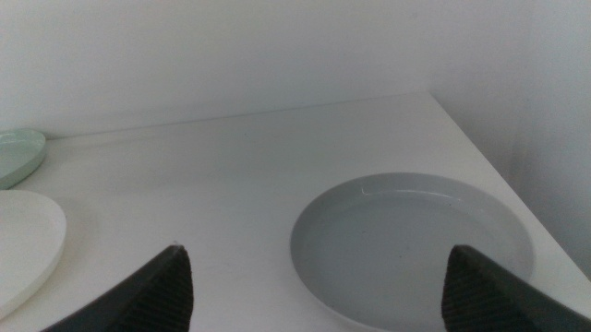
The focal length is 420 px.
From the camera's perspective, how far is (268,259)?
1.182 feet

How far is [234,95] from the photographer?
0.612 metres

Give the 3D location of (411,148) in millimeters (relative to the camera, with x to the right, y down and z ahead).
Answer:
(145, -23, 496)

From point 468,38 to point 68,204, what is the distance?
1.841 ft

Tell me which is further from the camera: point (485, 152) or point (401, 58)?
point (485, 152)

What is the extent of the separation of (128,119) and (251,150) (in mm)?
213

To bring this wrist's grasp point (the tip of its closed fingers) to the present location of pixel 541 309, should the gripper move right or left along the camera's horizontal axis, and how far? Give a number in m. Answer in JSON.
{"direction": "right", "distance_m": 0.042}

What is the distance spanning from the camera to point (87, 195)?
19.19 inches

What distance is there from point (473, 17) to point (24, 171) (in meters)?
0.628

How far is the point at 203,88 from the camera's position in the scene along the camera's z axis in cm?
60.4

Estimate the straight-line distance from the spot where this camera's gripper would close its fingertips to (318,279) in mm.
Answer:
222

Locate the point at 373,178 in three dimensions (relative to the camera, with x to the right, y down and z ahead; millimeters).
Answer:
(85, 10, 419)

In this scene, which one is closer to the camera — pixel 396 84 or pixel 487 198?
pixel 487 198

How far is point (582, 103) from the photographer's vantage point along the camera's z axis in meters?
0.486

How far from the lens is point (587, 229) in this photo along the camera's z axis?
0.491 m

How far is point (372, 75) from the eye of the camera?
609 millimetres

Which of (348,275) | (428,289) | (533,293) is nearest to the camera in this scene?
(533,293)

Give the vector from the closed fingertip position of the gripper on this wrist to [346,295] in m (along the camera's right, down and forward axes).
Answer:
(0.036, 0.065, 0.198)

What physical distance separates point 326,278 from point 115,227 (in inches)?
8.95

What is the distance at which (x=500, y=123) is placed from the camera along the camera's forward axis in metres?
0.661

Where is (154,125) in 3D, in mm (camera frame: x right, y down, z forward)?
(-202, -64, 629)

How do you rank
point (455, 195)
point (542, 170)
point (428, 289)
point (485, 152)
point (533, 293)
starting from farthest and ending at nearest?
point (485, 152), point (542, 170), point (455, 195), point (428, 289), point (533, 293)

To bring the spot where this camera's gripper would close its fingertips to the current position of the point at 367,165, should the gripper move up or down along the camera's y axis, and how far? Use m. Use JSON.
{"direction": "up", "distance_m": 0.035}

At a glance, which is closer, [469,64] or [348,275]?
[348,275]

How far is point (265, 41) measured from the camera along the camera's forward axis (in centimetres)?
57.5

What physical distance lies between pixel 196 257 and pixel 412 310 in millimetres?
187

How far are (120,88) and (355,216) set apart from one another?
0.397 m
